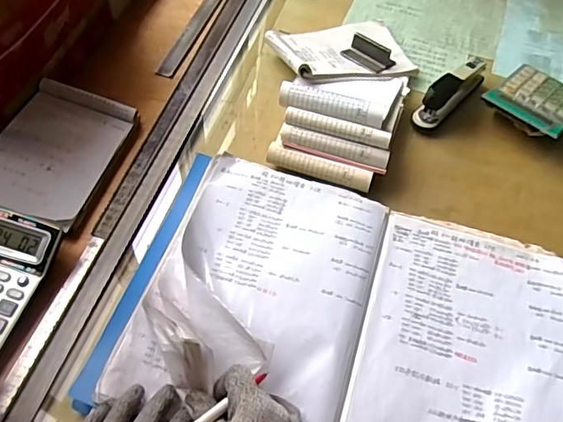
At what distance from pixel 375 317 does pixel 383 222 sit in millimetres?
117

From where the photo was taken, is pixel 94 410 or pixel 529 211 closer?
pixel 94 410

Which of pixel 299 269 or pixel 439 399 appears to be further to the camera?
pixel 299 269

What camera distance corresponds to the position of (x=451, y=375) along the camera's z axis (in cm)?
50.1

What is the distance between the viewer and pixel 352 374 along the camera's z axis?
0.50 metres

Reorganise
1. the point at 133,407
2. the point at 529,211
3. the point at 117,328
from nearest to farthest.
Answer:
the point at 133,407
the point at 117,328
the point at 529,211

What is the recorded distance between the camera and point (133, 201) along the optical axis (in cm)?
62.1

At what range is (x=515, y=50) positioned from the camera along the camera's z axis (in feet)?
2.70

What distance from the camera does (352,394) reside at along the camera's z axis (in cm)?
48.7

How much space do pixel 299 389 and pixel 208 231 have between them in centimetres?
19.1

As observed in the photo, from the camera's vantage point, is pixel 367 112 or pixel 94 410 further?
pixel 367 112

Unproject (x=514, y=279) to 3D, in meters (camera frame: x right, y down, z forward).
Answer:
(0.254, 0.074, 0.560)

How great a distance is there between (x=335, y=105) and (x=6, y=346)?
46.1 cm

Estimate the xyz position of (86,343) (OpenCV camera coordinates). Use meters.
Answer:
(-0.204, 0.138, 0.524)

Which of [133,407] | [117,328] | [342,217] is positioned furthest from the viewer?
[342,217]

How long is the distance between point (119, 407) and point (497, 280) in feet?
1.34

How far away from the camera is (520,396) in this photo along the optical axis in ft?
1.61

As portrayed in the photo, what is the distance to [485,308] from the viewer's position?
0.54 m

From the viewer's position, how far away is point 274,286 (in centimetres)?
53.2

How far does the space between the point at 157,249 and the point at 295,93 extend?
0.848 feet

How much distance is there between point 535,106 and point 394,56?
8.38 inches

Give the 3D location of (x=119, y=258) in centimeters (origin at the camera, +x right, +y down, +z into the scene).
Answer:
(-18.6, 5.5, 57.7)

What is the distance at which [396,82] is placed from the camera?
0.73m
